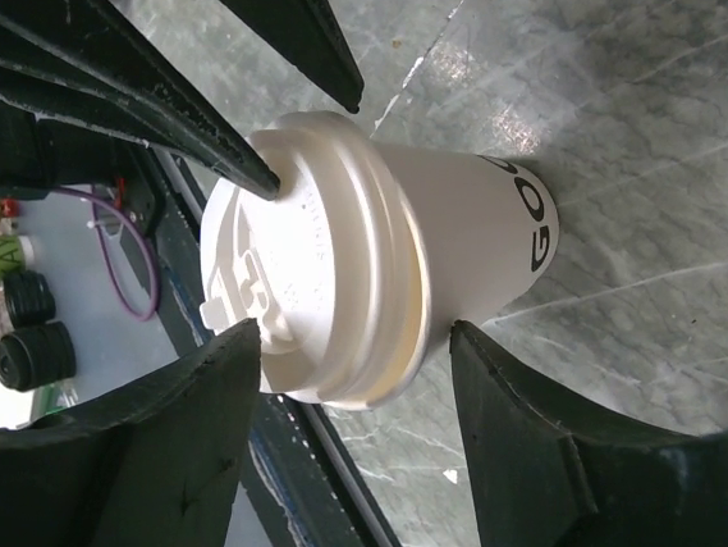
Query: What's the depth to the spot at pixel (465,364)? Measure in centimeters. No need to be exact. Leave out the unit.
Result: 12
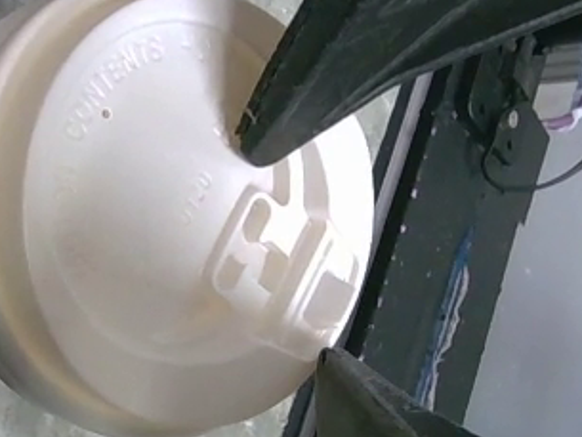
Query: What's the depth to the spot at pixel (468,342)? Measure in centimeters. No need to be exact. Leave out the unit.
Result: 46
